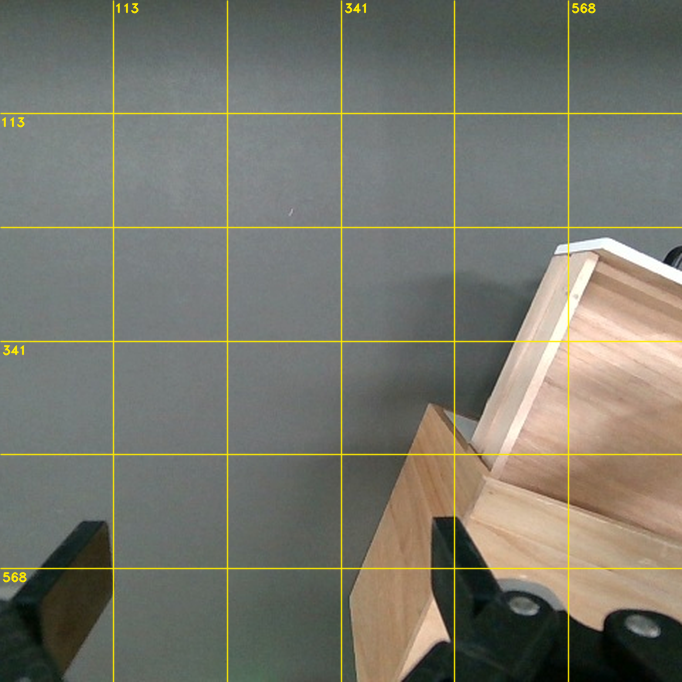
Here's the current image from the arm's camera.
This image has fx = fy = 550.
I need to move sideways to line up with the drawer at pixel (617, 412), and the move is 287 mm right.
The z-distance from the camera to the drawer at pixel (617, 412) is 492 mm.
